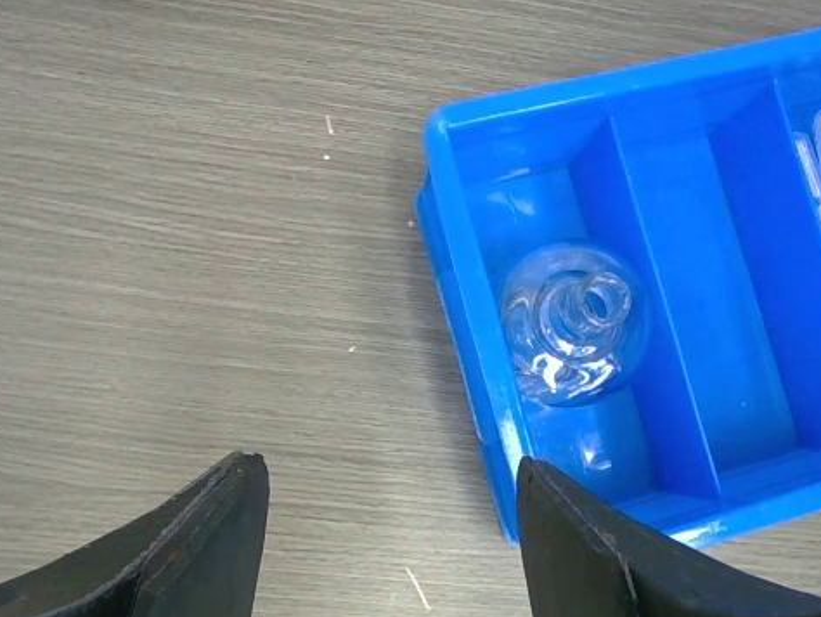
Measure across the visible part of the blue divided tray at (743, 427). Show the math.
True size ≈ 19.5 cm
Edge pixels: (677, 59), (773, 522)
Size in pixels = √((773 − 677)² + (522 − 59)²) = 473 px
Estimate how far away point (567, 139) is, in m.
0.320
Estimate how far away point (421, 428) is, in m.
0.347
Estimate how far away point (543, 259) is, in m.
0.299
